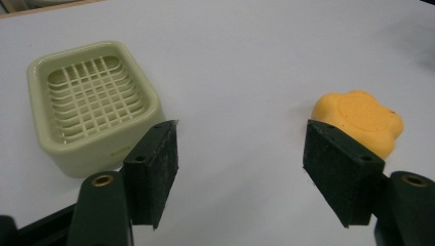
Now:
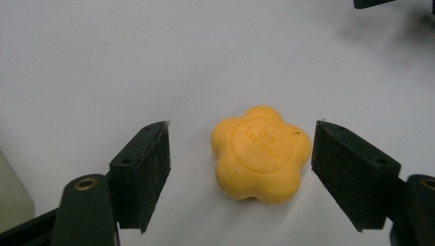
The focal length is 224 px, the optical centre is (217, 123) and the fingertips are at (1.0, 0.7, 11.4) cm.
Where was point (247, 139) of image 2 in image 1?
[351, 108]
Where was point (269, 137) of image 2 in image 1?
[369, 110]
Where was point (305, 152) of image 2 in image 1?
[399, 126]
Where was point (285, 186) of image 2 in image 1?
[383, 143]
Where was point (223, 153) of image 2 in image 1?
[330, 113]
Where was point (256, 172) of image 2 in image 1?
[361, 129]
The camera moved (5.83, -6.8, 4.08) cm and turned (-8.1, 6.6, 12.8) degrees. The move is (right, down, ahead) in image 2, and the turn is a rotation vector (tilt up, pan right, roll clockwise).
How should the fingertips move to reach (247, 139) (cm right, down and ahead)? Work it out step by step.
Match in image 1: (351, 108)
Lens distortion: small
Corrected for the turn = (351, 108) rotated by (8.1, -6.6, -12.8) degrees = (312, 52)
Parallax in y = 52 - 139 = -87 px
Pixels from centre = 52 - 123 = -71 px
Depth = (focal length · move down - pixels from centre · move ahead) / parallax = (224 · (-6.8) - (-71) · 4.08) / (-87) = (-1523.2 - (-289.68)) / (-87) = -1233.52 / (-87) = 14.2 cm
Right of the camera = (x - centre x) · depth / focal length = (247 - 217) · 14.2 / 224 = 1.9 cm
Down from the camera = (y - centre y) · depth / focal length = (139 - 123) · 14.2 / 224 = 1.0 cm
Offset = (right, down, depth) - fingertips = (1.9, 1.0, 14.2) - (1.0, 0.7, 11.4) = (0.9, 0.3, 2.8) cm
Between the fingers? no
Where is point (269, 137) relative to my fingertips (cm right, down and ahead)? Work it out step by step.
Match in image 1: (369, 110)
Lens distortion: small
Corrected for the turn = (369, 110) rotated by (8.1, -6.6, -12.8) degrees = (328, 50)
Parallax in y = 50 - 137 = -87 px
Pixels from centre = 50 - 123 = -73 px
Depth = (focal length · move down - pixels from centre · move ahead) / parallax = (224 · (-6.8) - (-73) · 4.08) / (-87) = (-1523.2 - (-297.84)) / (-87) = -1225.36 / (-87) = 14.1 cm
Right of the camera = (x - centre x) · depth / focal length = (269 - 217) · 14.1 / 224 = 3.3 cm
Down from the camera = (y - centre y) · depth / focal length = (137 - 123) · 14.1 / 224 = 0.9 cm
Offset = (right, down, depth) - fingertips = (3.3, 0.9, 14.1) - (1.0, 0.7, 11.4) = (2.3, 0.2, 2.7) cm
Between the fingers? no
